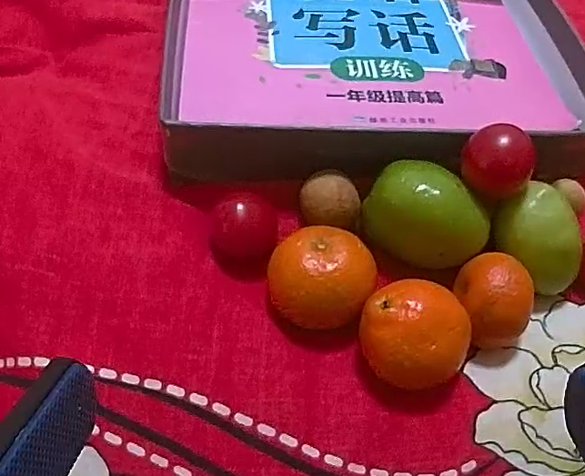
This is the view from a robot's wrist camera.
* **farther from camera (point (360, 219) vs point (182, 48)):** Point (182, 48)
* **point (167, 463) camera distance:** 7.4 inches
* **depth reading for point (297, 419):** 7.9 inches
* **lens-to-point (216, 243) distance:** 8.9 inches
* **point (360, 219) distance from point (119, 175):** 4.2 inches
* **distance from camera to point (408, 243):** 8.7 inches
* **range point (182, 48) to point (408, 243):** 6.3 inches
